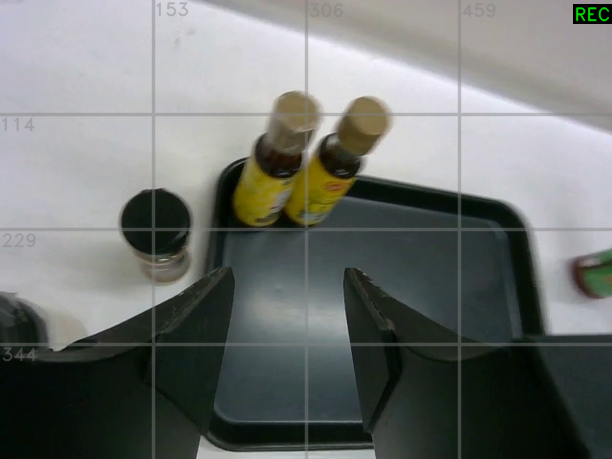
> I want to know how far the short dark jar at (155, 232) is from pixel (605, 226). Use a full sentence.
The short dark jar at (155, 232) and pixel (605, 226) are 21.7 inches apart.
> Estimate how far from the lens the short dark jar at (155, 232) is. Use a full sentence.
The distance between the lens and the short dark jar at (155, 232) is 8.5 inches.
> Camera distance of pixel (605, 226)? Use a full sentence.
Pixel (605, 226) sits 19.0 inches from the camera.
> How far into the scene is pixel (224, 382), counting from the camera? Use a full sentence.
The distance from the camera to pixel (224, 382) is 11.7 inches.
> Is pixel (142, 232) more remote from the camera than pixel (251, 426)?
no
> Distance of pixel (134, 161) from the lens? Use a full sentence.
The camera is separated from pixel (134, 161) by 13.1 inches.
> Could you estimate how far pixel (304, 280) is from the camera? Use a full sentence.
In this image, the depth of pixel (304, 280) is roughly 13.5 inches.
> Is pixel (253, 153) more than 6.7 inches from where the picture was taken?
yes
